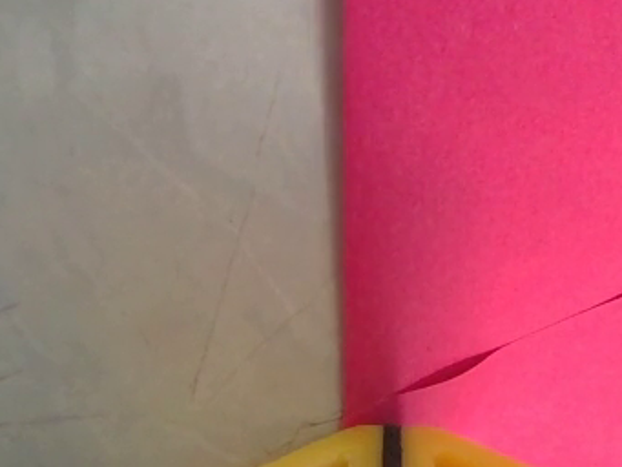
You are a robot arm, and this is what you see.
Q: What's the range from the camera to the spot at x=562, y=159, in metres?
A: 0.089 metres.
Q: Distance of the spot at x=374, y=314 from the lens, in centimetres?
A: 8.5 centimetres.
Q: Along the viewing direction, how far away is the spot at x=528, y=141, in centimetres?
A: About 8.5 centimetres.
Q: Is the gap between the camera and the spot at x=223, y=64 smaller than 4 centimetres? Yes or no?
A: no
